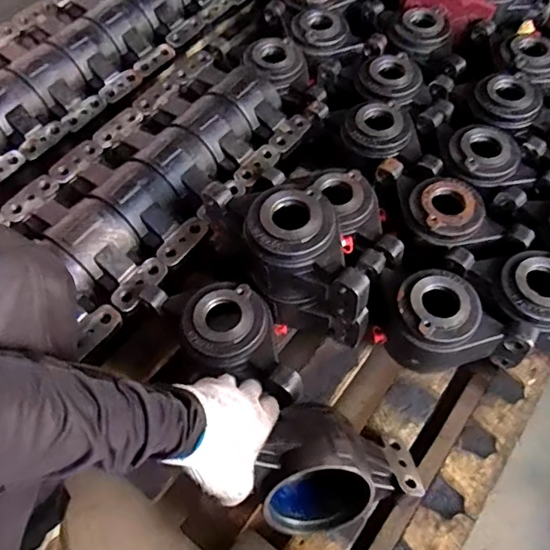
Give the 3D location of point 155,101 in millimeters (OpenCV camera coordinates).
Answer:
(-184, -267, 811)

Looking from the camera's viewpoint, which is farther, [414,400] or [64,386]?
[414,400]

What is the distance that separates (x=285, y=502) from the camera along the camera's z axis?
1.883 ft

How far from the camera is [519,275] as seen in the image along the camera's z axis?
0.637 m

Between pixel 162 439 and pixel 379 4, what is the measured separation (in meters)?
0.858

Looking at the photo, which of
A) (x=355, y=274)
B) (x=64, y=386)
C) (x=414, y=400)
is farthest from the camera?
(x=414, y=400)

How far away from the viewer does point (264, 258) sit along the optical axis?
1.925 feet

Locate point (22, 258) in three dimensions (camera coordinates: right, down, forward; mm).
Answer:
(-183, -12, 382)

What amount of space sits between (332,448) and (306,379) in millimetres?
168

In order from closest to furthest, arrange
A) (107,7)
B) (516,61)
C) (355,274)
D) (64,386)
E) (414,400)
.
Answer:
1. (64,386)
2. (355,274)
3. (414,400)
4. (516,61)
5. (107,7)

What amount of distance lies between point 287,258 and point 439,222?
0.740 feet

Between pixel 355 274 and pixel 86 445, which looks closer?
pixel 86 445

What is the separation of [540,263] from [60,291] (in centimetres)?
54.1

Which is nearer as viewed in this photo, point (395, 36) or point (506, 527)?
point (506, 527)

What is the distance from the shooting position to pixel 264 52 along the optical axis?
34.35 inches

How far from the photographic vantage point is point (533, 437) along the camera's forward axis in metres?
0.713

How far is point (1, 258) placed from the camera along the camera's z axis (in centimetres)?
37.7

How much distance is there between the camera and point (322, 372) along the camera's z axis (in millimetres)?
676

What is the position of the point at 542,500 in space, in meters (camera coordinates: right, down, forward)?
(0.343, 0.289, 0.677)

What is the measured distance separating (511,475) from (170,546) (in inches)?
17.84

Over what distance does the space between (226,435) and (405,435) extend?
0.270 metres

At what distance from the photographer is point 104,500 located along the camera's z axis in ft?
2.300

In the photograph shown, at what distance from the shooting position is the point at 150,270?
0.694m
